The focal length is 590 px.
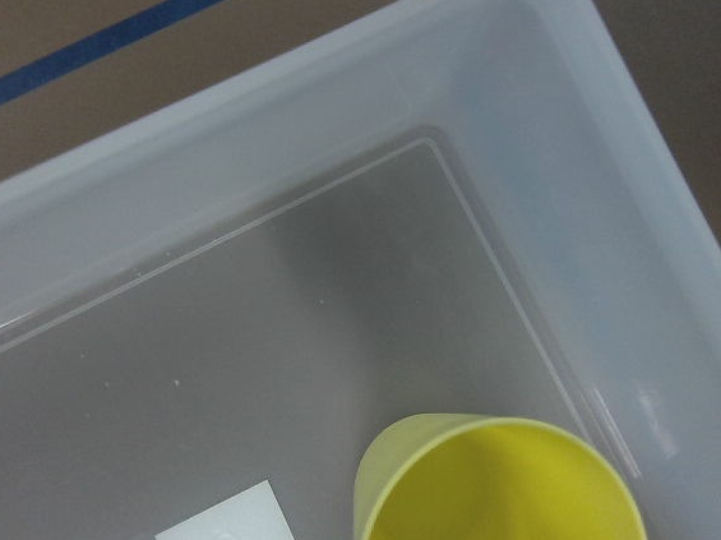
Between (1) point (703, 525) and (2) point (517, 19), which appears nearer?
(2) point (517, 19)

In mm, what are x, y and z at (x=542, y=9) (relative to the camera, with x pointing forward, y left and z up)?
(153, -47, 68)

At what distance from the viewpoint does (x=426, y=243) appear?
24.0cm

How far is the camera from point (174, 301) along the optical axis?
0.741 ft

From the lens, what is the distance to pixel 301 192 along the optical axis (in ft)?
0.770

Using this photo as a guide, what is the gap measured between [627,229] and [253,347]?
137 mm

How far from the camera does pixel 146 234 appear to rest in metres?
0.219

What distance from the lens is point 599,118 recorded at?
156 mm

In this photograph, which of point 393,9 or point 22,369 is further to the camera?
point 22,369

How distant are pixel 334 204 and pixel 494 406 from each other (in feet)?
0.337

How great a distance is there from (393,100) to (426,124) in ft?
0.121

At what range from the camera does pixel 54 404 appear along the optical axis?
0.715 ft

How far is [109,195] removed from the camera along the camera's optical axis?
6.17 inches

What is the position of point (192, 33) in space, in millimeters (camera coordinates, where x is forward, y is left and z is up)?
(235, 67, 94)

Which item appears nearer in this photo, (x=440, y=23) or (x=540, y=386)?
(x=440, y=23)

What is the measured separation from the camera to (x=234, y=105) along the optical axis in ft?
0.453

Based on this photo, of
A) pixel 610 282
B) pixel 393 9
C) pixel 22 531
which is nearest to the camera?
pixel 393 9

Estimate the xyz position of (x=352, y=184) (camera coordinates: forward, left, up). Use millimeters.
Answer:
(238, 3, 34)

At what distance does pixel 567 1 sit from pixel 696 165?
0.488 feet

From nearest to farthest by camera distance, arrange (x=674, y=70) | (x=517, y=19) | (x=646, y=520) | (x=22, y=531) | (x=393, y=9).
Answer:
1. (x=393, y=9)
2. (x=517, y=19)
3. (x=22, y=531)
4. (x=646, y=520)
5. (x=674, y=70)

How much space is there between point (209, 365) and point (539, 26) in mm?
161

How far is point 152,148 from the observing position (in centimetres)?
13.7
